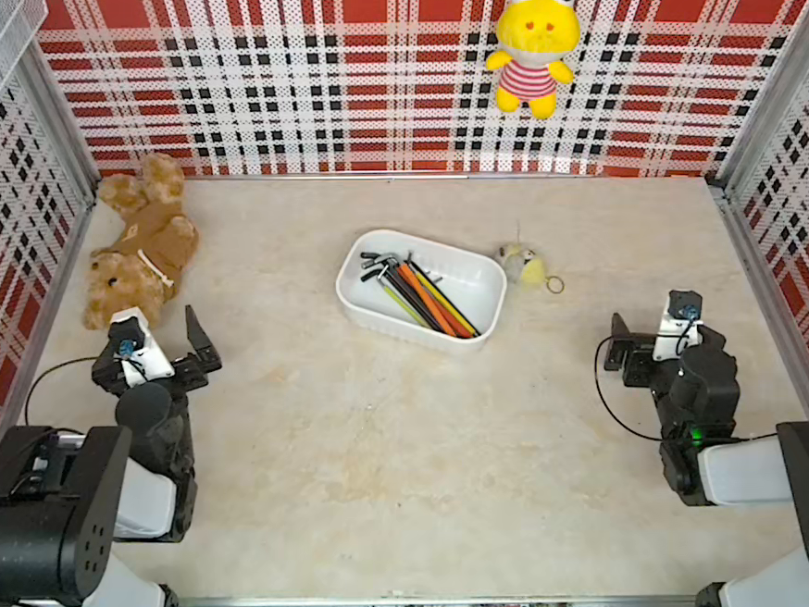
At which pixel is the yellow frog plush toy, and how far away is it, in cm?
(537, 26), 93.0 cm
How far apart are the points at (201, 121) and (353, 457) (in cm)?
64.7
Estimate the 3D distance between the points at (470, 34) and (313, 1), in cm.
25.0
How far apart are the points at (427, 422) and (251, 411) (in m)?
0.248
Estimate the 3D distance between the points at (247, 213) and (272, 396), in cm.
35.0
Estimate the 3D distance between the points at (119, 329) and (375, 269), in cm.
44.6
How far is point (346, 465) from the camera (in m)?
0.905
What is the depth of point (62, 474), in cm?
53.6
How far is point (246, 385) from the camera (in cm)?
98.0
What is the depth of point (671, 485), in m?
0.727
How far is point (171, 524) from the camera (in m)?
0.689
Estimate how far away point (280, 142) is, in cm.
125.0
